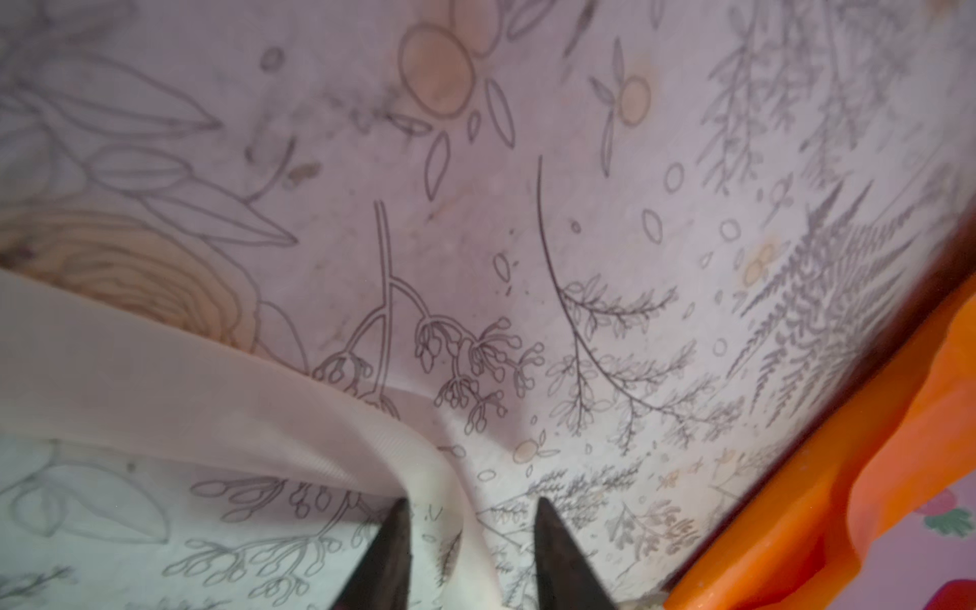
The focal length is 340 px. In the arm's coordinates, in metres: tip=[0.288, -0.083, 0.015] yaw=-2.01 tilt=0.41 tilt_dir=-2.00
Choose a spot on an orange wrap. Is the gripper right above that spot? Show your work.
Orange wrap: at (798, 524)
Spot straight below the gripper: (460, 492)
Gap right in the picture ≈ 0.192 m
Gap up in the picture ≈ -0.092 m
Picture right, in the arm's axes = (cos(yaw), sin(yaw)) = (cos(-2.01), sin(-2.01)) = (-0.425, -0.905)
Picture up, in the arm's axes = (-sin(yaw), cos(yaw)) = (0.905, -0.425)
Move = gap right × picture right + gap up × picture up = 0.192 × (-0.425, -0.905) + (-0.092) × (0.905, -0.425) = (-0.165, -0.135) m
Goal = tip + move = (0.288, -0.083) + (-0.165, -0.135) = (0.123, -0.218) m
Length of the move = √((-0.165)² + (-0.135)²) = 0.213 m
Lined up (within 0.02 m)? 0.213 ≥ 0.02, so no
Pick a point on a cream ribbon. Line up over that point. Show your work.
Cream ribbon: at (110, 379)
Spot straight below the gripper: (460, 492)
Gap right in the picture ≈ -0.059 m
Gap up in the picture ≈ 0.056 m
Picture right, in the arm's axes = (cos(yaw), sin(yaw)) = (cos(-2.01), sin(-2.01)) = (-0.425, -0.905)
Picture up, in the arm's axes = (-sin(yaw), cos(yaw)) = (0.905, -0.425)
Move = gap right × picture right + gap up × picture up = -0.059 × (-0.425, -0.905) + 0.056 × (0.905, -0.425) = (0.076, 0.030) m
Goal = tip + move = (0.288, -0.083) + (0.076, 0.030) = (0.364, -0.053) m
Length of the move = √(0.076² + 0.030²) = 0.082 m
Lined up before moving (within 0.02 m)? 0.082 ≥ 0.02, so no
